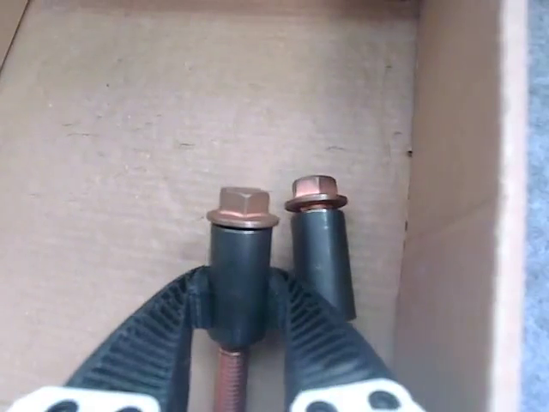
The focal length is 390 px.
6.5 inches: is point <255, 257> farther than that from the camera?
Answer: No.
Depth of point <238, 90> from the viewer? (in inches)
Answer: 6.6 inches.
hey which is further back, point <63, 322> or point <203, 281>
Answer: Point <63, 322>.
Estimate the distance that separates point <255, 257> and point <63, 322>. (in inches)
Answer: 3.8 inches.
How long would a straight line from point <203, 281> to point <238, 90> be? (in inches)
Answer: 3.5 inches.
Find the real distance, not the image one, between point <156, 368> and point <201, 117>. (in inches)
Answer: 4.4 inches.
Which one's further back, point <392, 159> or point <156, 368>?
Answer: Point <392, 159>.
At what distance from the camera does point <201, 117> appear? (in inches)
Answer: 6.6 inches.
